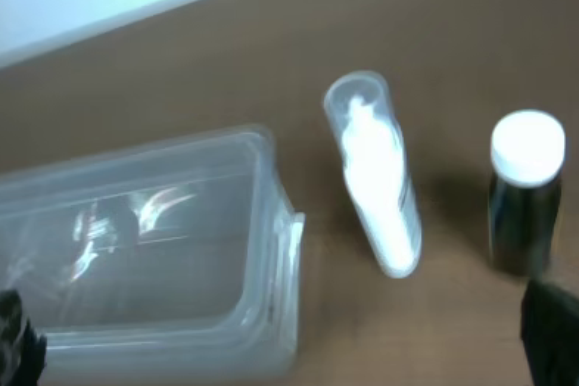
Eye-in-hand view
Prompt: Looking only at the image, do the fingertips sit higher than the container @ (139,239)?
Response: no

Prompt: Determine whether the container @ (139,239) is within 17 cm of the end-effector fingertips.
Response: no

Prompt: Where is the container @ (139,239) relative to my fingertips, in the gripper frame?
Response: left 10.2 cm, down 17.7 cm, forward 26.8 cm

